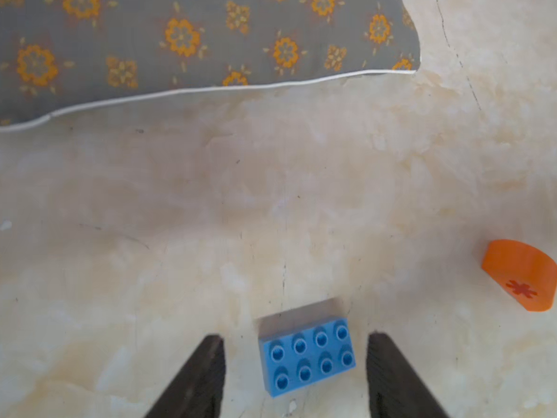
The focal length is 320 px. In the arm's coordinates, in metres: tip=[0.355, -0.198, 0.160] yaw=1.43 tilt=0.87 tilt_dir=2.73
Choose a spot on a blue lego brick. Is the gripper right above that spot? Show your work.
Blue lego brick: pixel (309, 354)
Going straight down, the gripper lands at: (231, 321)
Error right in the image ~ 0.052 m
Error up in the image ~ -0.020 m
Image right, in the arm's axes = (cos(yaw), sin(yaw)) = (cos(1.43), sin(1.43)) = (0.140, 0.990)
Image up, in the arm's axes = (-sin(yaw), cos(yaw)) = (-0.990, 0.140)
Move = error right * image right + error up * image up = 0.052 * (0.140, 0.990) + (-0.020) * (-0.990, 0.140) = (0.027, 0.049) m
New position = tip + move = (0.355, -0.198) + (0.027, 0.049) = (0.382, -0.149) m
Distance to move = sqrt(0.027**2 + 0.049**2) = 0.056 m
Lined up (within 0.02 m)? 0.056 >= 0.02, so no
